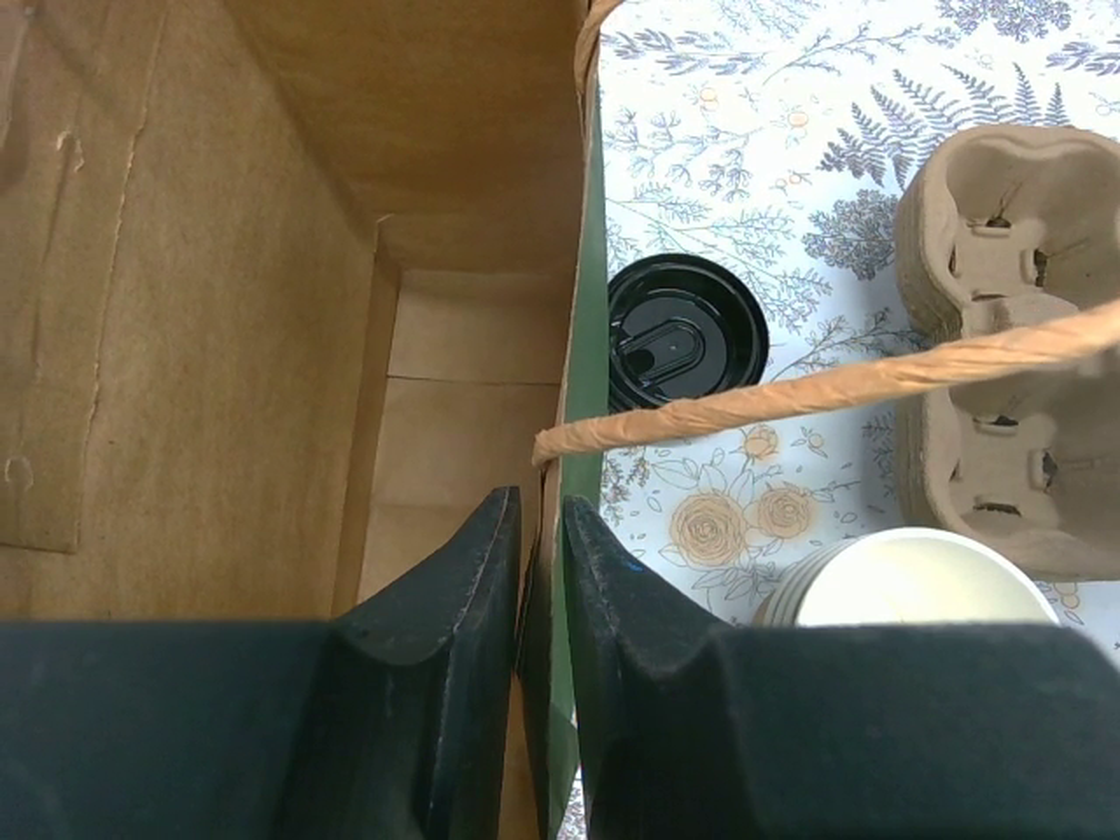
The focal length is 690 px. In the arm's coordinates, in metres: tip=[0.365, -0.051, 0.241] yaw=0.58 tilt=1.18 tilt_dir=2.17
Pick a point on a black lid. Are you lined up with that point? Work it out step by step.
Black lid: at (690, 336)
Going straight down, the gripper lands at: (562, 586)
Offset right in the image ≈ 0.067 m
Offset up in the image ≈ 0.125 m
Image right, in the arm's axes = (cos(yaw), sin(yaw)) = (cos(0.58), sin(0.58)) = (0.836, 0.548)
Image up, in the arm's axes = (-sin(yaw), cos(yaw)) = (-0.548, 0.836)
Move = offset right × image right + offset up × image up = 0.067 × (0.836, 0.548) + 0.125 × (-0.548, 0.836) = (-0.012, 0.141) m
Target = tip + move = (0.365, -0.051) + (-0.012, 0.141) = (0.353, 0.090) m
Length of the move = √((-0.012)² + 0.141²) = 0.142 m
Lined up (within 0.02 m)? 0.142 ≥ 0.02, so no
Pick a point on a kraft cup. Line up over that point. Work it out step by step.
Kraft cup: at (903, 576)
Going straight down, the gripper lands at: (562, 586)
Offset right in the image ≈ 0.118 m
Offset up in the image ≈ -0.007 m
Image right, in the arm's axes = (cos(yaw), sin(yaw)) = (cos(0.58), sin(0.58)) = (0.836, 0.548)
Image up, in the arm's axes = (-sin(yaw), cos(yaw)) = (-0.548, 0.836)
Move = offset right × image right + offset up × image up = 0.118 × (0.836, 0.548) + (-0.007) × (-0.548, 0.836) = (0.102, 0.059) m
Target = tip + move = (0.365, -0.051) + (0.102, 0.059) = (0.467, 0.008) m
Length of the move = √(0.102² + 0.059²) = 0.118 m
Lined up before moving (within 0.02 m)? 0.118 ≥ 0.02, so no
